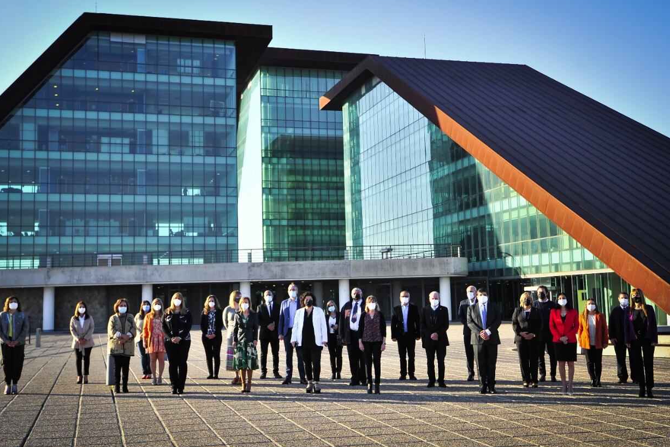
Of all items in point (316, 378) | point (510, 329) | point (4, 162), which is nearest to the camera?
point (316, 378)

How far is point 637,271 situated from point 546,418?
18.4 metres

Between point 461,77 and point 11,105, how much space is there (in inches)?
1442

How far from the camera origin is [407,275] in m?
47.4

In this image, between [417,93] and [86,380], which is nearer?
[86,380]

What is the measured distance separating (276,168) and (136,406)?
68.4 metres

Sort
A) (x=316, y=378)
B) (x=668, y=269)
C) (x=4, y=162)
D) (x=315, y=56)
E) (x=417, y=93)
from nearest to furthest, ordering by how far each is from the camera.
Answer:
(x=316, y=378) < (x=668, y=269) < (x=417, y=93) < (x=4, y=162) < (x=315, y=56)

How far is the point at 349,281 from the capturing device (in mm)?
50348

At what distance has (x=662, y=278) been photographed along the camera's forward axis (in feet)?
80.9

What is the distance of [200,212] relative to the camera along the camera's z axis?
64170 mm

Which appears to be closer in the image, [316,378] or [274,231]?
[316,378]

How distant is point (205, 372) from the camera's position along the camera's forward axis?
17.3m

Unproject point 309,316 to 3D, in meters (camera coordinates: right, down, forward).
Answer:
(-0.48, 1.73, 13.70)

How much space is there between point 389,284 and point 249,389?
40168 mm

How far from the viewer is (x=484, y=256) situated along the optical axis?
152 feet

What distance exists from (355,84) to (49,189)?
27.2 meters

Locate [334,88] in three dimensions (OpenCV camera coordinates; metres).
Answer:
(-0.05, -12.26, 67.39)

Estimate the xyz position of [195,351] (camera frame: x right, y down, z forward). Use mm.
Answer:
(-4792, 4370, 25306)

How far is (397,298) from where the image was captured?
52.2 m

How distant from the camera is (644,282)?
1015 inches

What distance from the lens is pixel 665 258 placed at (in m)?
26.1

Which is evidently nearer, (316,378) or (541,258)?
(316,378)

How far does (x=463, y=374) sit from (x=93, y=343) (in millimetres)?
7848
